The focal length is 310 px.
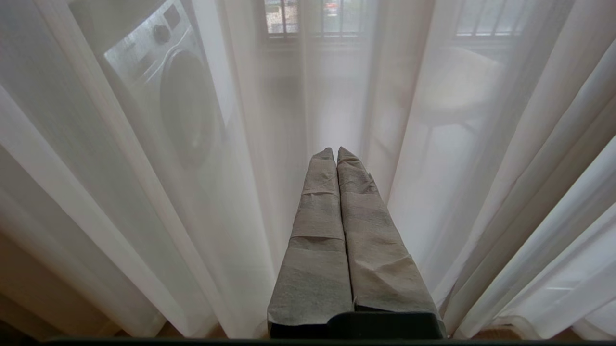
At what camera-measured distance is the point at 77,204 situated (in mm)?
687

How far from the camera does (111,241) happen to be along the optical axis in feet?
2.604

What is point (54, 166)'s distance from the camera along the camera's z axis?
62.8 cm

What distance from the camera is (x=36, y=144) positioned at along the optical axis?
59.2 cm

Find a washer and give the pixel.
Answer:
(168, 87)

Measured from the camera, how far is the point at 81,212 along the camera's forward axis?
700mm

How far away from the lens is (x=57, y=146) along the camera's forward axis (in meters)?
0.625

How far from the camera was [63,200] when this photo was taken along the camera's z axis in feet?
2.154

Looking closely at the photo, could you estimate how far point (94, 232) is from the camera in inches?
29.22
